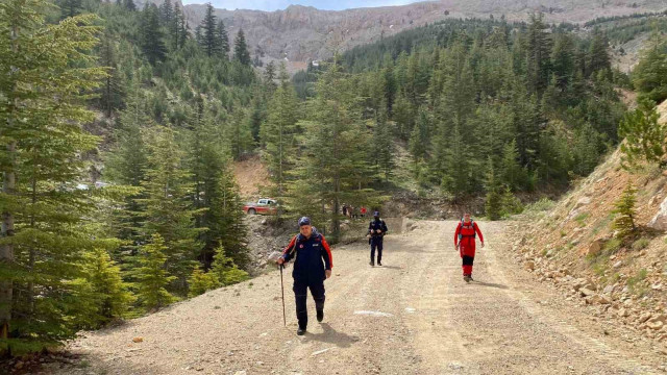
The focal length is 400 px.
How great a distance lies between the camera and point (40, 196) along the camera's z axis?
8320 mm

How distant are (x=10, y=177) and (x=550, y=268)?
1330 centimetres

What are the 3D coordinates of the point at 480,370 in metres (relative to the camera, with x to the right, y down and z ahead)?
(1.96, 2.43, 5.36)

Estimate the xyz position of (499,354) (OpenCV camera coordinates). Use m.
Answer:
(2.43, 2.44, 5.89)

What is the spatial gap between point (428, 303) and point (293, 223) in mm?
28903

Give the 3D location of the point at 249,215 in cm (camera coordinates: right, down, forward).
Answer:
(-865, 285, 4162)

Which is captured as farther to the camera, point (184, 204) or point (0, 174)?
point (184, 204)

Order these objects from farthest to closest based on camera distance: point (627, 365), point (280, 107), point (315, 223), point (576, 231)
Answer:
1. point (280, 107)
2. point (315, 223)
3. point (576, 231)
4. point (627, 365)

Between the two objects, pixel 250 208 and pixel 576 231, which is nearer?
pixel 576 231

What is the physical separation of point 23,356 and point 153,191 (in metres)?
17.6

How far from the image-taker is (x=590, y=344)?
6145 mm

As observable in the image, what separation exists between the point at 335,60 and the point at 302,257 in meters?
21.5

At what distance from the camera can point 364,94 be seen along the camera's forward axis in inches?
2847

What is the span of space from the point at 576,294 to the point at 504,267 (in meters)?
4.20

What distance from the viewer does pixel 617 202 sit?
31.3ft

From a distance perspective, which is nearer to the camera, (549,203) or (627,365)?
(627,365)

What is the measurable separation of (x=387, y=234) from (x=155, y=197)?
1441cm

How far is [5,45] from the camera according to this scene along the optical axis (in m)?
7.77

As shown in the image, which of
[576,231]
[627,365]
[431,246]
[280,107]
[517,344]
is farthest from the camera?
[280,107]

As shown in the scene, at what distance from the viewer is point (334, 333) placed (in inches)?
279

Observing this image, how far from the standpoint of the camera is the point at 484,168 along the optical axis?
44875 millimetres

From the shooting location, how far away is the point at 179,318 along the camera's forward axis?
11.3m

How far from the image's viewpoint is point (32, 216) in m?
8.09
